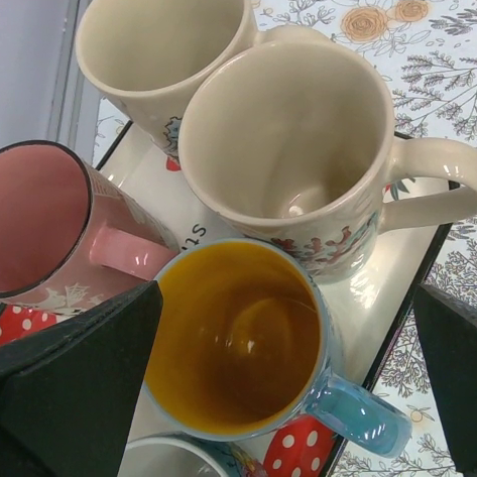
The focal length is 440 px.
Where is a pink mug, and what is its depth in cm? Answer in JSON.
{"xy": [52, 242], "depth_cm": 26.5}
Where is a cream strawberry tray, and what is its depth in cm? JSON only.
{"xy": [296, 451], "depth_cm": 26.4}
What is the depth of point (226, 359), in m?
0.278
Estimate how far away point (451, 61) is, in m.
0.342
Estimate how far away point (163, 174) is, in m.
0.350
